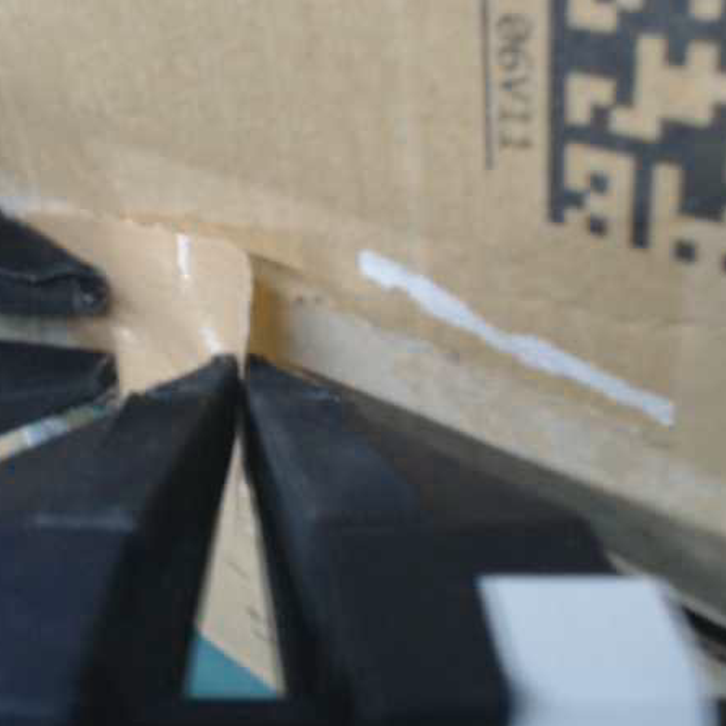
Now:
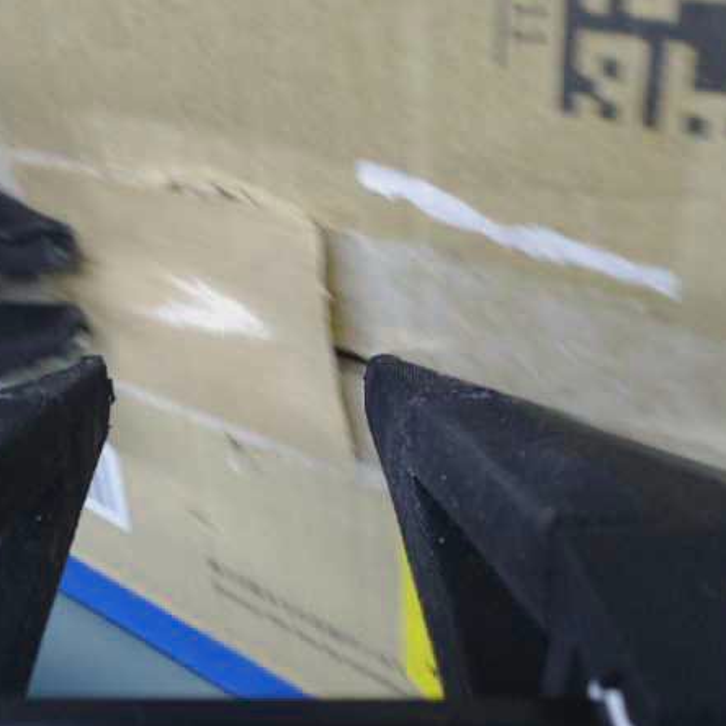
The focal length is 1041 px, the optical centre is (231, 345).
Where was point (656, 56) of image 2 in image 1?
[644, 175]
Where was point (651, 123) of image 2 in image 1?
[641, 243]
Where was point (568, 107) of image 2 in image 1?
[557, 218]
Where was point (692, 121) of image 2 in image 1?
[682, 246]
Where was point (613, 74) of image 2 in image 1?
[601, 189]
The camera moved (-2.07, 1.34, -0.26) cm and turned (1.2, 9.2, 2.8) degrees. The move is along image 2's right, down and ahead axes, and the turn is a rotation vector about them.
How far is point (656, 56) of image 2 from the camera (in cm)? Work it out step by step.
Match in image 1: (644, 175)
Lens distortion: small
Corrected for the turn = (644, 175) rotated by (-1.2, -9.2, -2.8) degrees = (452, 190)
Disparity in x = 452 - 656 = -204 px
Pixels from centre = 452 - 231 = 221 px
Depth = (focal length × move right - pixels from centre × move ahead) / disparity = (1041 × (-2.07) - 221 × (-0.26)) / (-204) = (-2154.87 - (-57.46)) / (-204) = -2097.41 / (-204) = 10.3 cm
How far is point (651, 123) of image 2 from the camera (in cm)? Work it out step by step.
Match in image 1: (641, 243)
Lens distortion: small
Corrected for the turn = (641, 243) rotated by (-1.2, -9.2, -2.8) degrees = (453, 254)
Disparity in x = 453 - 651 = -198 px
Pixels from centre = 453 - 231 = 222 px
Depth = (focal length × move right - pixels from centre × move ahead) / disparity = (1041 × (-2.07) - 222 × (-0.26)) / (-198) = (-2154.87 - (-57.72)) / (-198) = -2097.15 / (-198) = 10.6 cm
